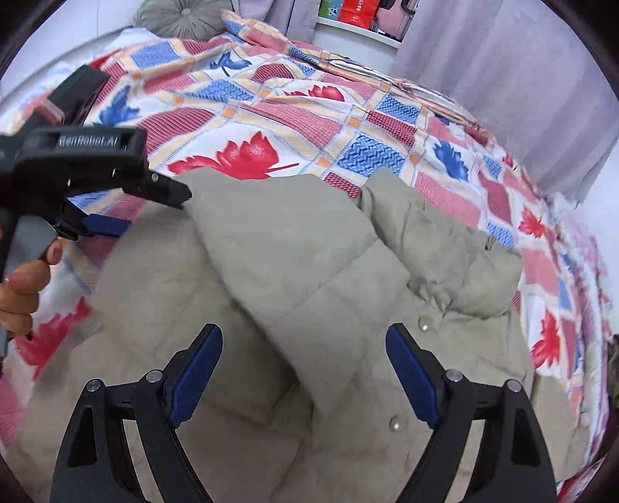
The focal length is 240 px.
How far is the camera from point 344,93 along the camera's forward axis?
0.41m

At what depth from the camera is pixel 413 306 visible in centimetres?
21.1

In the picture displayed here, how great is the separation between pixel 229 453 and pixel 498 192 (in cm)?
65.5

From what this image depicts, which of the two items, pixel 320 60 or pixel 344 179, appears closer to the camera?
pixel 344 179

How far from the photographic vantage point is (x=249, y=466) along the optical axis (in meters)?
0.11

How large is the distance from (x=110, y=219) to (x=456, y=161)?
0.58 metres

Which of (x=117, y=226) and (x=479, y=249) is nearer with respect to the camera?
(x=117, y=226)

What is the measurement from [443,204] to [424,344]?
0.25 m

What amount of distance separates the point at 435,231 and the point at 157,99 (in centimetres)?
49.8

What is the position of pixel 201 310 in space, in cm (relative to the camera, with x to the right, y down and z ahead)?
(-7.1, 3.2, 15.4)

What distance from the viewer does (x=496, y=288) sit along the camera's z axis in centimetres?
20.5

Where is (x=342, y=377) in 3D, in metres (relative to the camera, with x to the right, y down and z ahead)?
(0.027, 0.079, 0.152)

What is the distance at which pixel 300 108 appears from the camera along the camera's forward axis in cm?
34.6

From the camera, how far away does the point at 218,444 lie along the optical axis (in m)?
0.11

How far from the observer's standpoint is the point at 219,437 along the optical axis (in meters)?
0.12

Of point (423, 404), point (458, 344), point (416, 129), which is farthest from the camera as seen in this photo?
point (416, 129)

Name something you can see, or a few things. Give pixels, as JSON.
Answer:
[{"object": "bed", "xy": [387, 112]}, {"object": "khaki puffer jacket", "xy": [309, 271]}]

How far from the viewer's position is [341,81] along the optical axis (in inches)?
17.22
